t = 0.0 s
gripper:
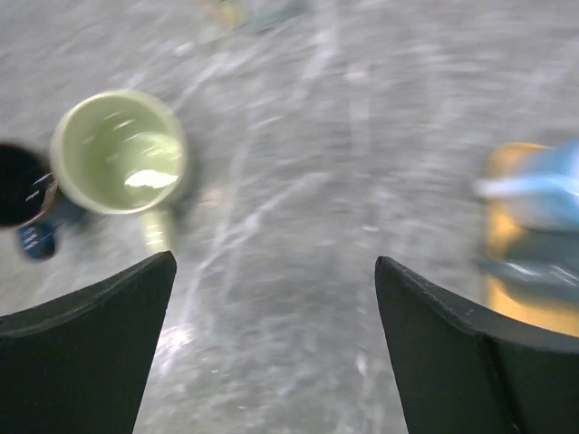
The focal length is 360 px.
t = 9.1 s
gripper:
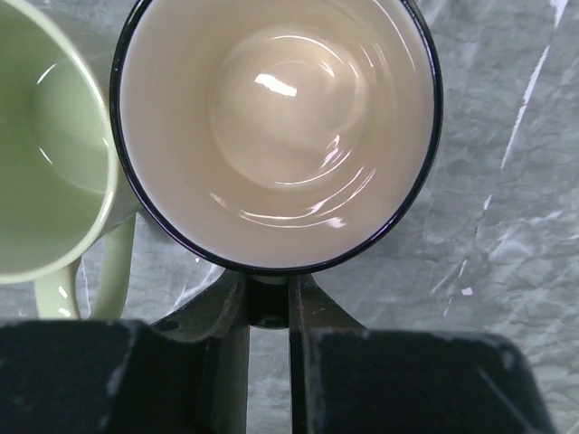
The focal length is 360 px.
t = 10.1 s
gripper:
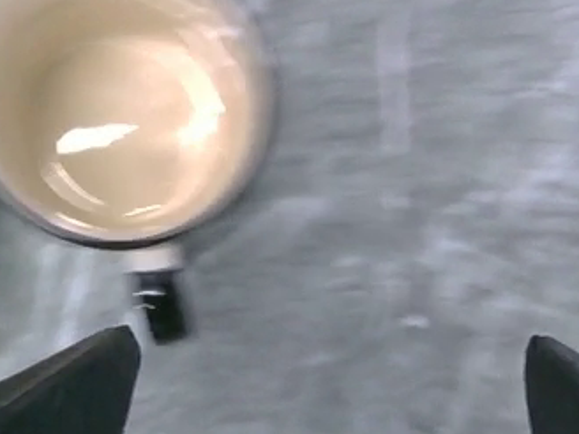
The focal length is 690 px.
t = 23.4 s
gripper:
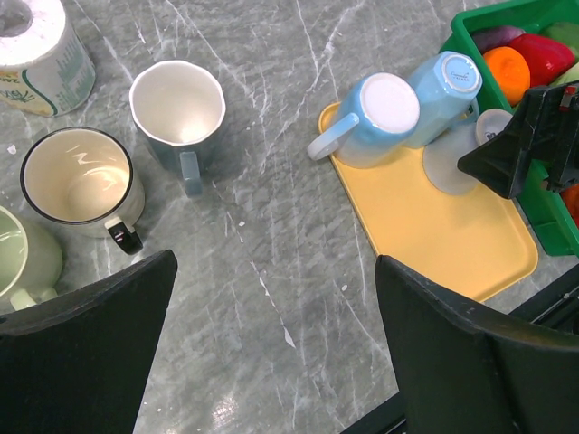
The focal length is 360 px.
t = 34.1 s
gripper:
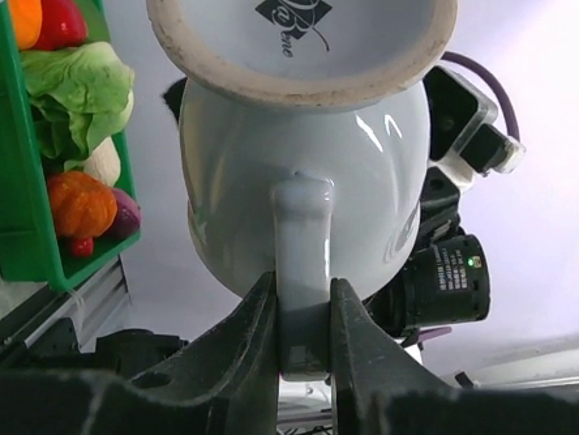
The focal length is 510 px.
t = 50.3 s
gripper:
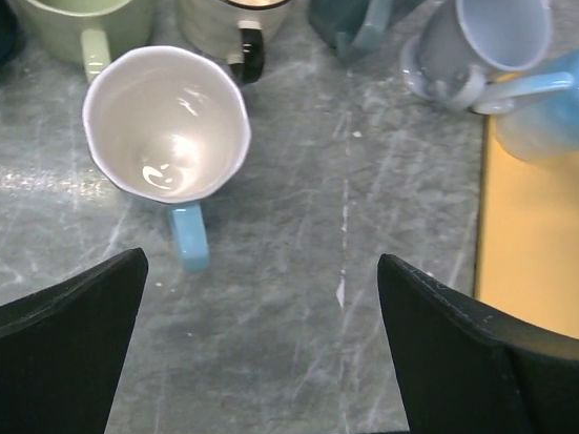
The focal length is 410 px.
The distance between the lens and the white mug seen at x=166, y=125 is 28 centimetres.
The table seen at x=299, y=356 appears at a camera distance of 33 centimetres.
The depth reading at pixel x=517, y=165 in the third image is 32 centimetres.
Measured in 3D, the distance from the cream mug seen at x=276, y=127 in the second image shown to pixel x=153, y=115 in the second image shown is 4 centimetres.
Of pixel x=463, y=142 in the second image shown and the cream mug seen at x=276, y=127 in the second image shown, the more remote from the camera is pixel x=463, y=142 in the second image shown.
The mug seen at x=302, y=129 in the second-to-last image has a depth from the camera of 12 centimetres.
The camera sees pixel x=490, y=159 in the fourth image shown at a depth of 35 centimetres.
